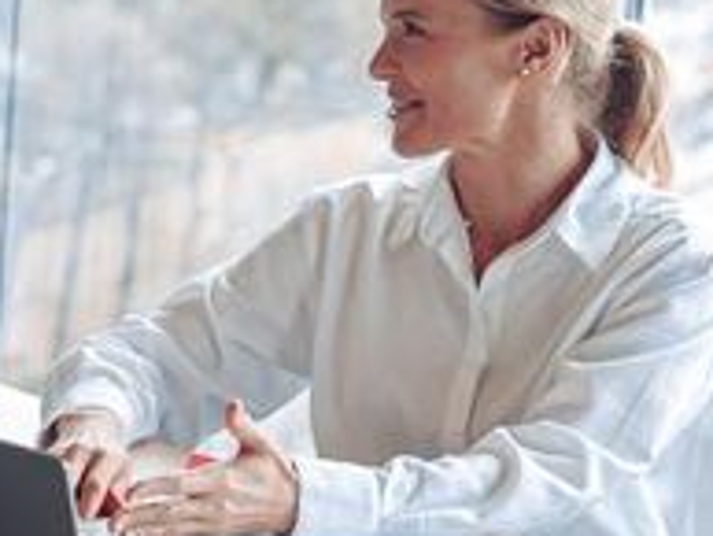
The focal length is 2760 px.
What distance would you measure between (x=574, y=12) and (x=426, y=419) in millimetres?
364

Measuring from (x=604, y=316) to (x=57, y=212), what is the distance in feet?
5.41

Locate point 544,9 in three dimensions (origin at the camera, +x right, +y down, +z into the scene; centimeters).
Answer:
(14, -21, 231)

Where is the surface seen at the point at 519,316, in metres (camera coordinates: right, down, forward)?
(0.13, 0.04, 2.35)

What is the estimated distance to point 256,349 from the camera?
8.19 feet

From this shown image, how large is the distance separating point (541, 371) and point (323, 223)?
0.27 metres

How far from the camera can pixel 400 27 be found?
236 cm

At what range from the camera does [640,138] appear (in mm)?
2420

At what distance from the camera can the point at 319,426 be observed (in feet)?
8.20

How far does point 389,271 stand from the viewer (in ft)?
7.98

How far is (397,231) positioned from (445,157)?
0.07 metres

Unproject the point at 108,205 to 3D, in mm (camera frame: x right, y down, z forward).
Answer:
(-330, -85, 3756)

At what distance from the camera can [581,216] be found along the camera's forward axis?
2331 mm

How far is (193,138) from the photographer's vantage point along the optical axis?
3.65 metres

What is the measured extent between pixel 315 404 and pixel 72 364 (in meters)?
0.25

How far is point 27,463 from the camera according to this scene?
1527mm

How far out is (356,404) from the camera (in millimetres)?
2464
